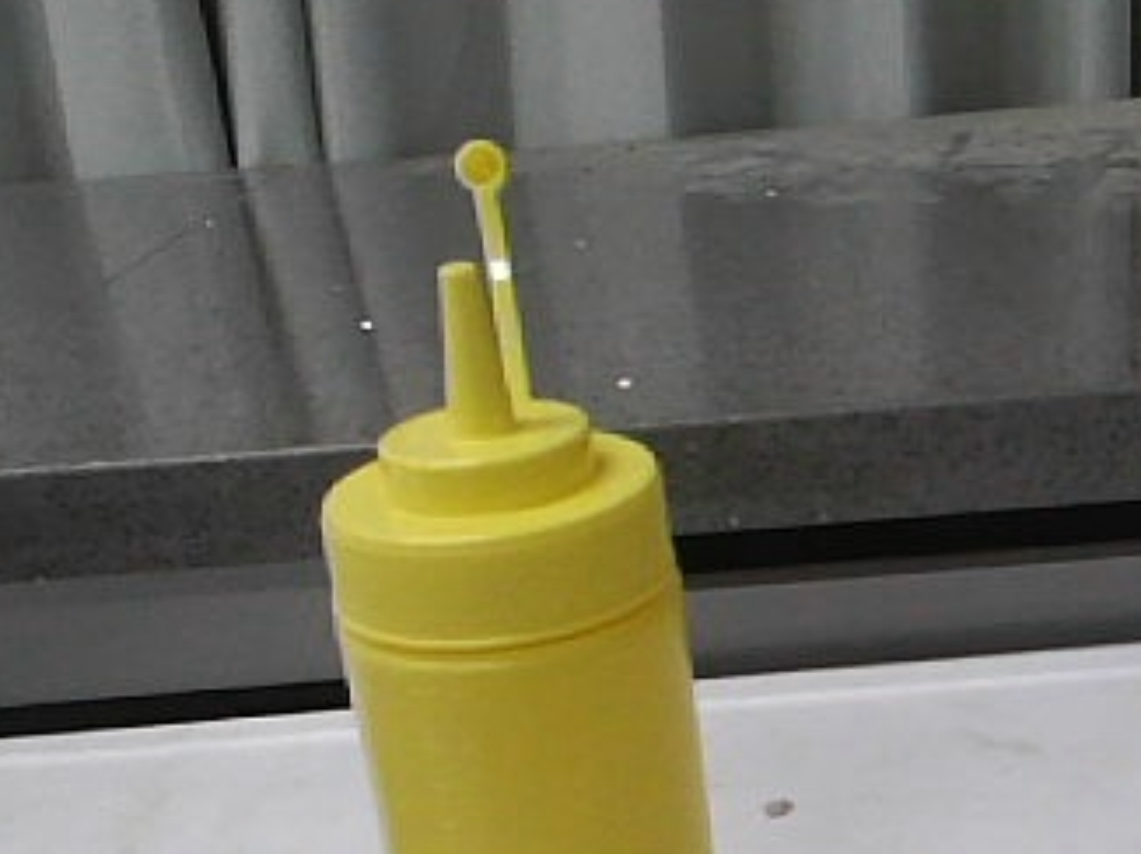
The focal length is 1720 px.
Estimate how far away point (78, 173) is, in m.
1.126
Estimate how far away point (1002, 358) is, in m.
0.613
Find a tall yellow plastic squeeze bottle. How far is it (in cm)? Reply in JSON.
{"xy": [505, 586], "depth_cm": 28.9}
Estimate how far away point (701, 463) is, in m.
0.577
